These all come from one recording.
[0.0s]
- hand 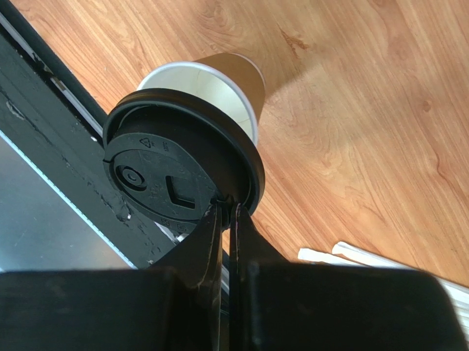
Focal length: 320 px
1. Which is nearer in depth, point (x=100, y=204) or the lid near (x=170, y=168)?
lid near (x=170, y=168)
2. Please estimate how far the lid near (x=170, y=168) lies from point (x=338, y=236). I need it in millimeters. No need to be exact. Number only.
246
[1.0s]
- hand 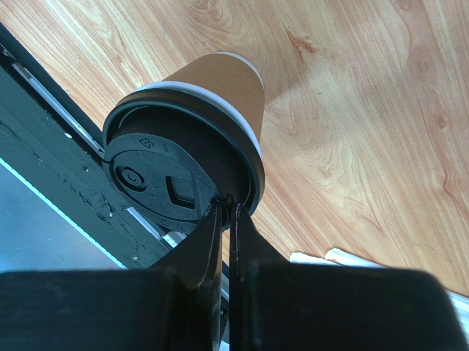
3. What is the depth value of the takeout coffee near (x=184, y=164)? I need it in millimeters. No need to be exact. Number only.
136
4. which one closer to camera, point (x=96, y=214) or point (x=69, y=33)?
point (x=69, y=33)
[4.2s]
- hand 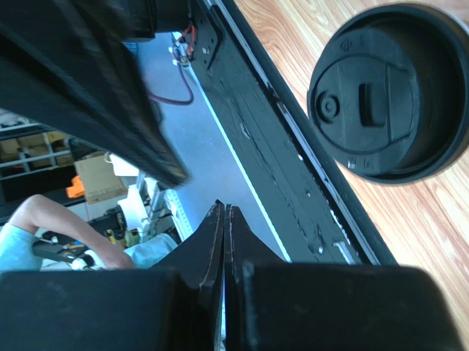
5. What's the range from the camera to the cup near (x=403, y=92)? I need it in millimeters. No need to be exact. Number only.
135
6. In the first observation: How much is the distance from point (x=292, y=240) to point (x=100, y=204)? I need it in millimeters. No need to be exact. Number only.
254
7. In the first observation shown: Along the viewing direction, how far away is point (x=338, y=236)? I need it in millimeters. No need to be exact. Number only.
336
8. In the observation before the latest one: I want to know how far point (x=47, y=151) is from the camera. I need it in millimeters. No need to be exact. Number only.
340
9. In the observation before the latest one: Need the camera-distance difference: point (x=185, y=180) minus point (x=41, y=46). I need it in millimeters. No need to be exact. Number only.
-118
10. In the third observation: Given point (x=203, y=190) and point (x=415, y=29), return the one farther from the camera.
point (x=203, y=190)
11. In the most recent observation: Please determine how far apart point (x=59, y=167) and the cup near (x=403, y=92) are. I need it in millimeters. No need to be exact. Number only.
5070
